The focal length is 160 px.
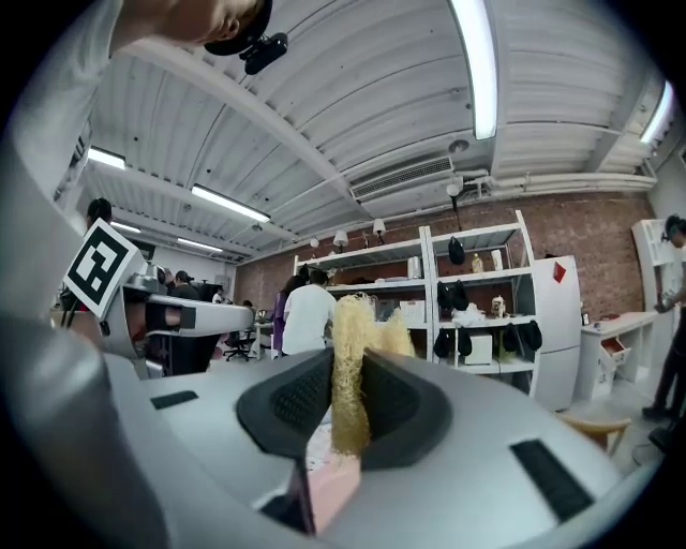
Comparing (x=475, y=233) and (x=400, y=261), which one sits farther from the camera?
(x=400, y=261)

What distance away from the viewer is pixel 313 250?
10.826 ft

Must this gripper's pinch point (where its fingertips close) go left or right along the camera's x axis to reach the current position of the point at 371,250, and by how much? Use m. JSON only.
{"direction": "right", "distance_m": 0.263}

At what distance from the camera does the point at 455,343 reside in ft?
3.770

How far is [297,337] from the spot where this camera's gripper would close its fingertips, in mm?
1382

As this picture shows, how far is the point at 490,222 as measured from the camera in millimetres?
1701

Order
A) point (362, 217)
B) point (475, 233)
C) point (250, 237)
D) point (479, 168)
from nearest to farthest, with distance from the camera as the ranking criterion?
point (475, 233) → point (479, 168) → point (362, 217) → point (250, 237)

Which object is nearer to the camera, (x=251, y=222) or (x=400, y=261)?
(x=400, y=261)

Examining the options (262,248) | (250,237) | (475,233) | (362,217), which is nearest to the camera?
(475,233)

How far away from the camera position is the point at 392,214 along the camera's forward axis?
238.2cm

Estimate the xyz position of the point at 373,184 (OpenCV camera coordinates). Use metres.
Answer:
(0.301, -1.058, 1.861)

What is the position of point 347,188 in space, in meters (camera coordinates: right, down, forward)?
(-0.021, -1.136, 2.099)

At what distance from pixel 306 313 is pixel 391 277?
1.375 metres

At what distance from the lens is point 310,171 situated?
1.895m

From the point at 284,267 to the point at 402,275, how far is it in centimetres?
274.8

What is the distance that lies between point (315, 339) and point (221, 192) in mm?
2689

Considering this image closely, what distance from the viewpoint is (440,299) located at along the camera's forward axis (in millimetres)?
1340

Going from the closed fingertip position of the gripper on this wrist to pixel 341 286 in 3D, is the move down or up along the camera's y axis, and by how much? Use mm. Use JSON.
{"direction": "down", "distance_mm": 157}

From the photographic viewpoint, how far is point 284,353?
127.8 cm

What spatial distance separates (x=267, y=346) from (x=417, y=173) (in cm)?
395.4

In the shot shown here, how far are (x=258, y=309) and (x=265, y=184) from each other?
3246 millimetres

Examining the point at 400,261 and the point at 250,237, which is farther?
the point at 250,237

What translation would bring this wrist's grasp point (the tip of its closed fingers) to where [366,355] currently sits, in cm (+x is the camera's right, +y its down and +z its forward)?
(1.7, -0.1, -1.6)

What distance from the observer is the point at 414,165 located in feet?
4.996

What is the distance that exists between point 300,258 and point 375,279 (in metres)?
1.834

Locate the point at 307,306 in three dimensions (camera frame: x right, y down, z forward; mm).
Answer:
(-387, 333, 1430)

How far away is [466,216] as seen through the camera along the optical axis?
74.64 inches
